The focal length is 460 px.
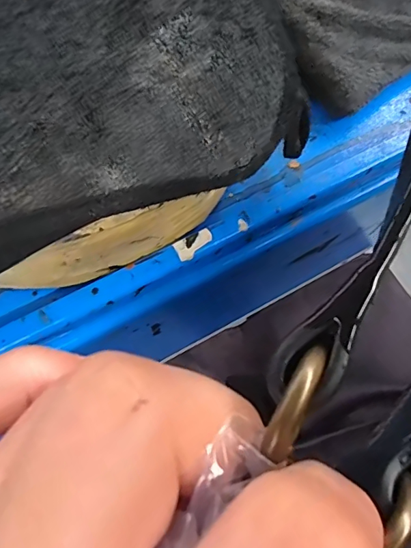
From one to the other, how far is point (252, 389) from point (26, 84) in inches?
13.90

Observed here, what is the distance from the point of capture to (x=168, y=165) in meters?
0.133

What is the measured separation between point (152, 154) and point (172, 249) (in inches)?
2.01

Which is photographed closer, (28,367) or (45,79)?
(28,367)

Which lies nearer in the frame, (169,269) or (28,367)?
(28,367)

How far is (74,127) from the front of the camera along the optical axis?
0.126 meters

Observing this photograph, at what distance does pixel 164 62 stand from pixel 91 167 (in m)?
0.041

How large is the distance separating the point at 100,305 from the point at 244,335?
1.059 ft

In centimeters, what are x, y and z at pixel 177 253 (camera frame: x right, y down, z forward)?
(-1.1, -0.8, 17.5)

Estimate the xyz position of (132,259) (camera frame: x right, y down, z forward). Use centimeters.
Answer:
(-2.8, -0.6, 17.7)

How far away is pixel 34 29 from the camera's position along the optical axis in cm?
14.0

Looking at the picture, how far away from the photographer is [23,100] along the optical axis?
127 millimetres

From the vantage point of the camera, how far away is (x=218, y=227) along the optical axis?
0.179 metres

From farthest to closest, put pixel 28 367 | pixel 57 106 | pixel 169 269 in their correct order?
1. pixel 169 269
2. pixel 57 106
3. pixel 28 367

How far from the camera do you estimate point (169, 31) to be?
0.458ft

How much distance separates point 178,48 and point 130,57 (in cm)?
1.5

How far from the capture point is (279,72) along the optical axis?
0.471 ft

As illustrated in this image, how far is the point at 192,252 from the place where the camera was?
0.578ft

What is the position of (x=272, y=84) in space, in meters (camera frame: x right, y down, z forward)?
(0.022, -0.061, 0.142)

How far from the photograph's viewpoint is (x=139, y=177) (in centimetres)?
13.1

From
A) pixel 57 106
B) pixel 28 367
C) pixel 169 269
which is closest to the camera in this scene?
pixel 28 367

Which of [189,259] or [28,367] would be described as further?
[189,259]

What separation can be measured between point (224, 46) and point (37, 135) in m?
0.066
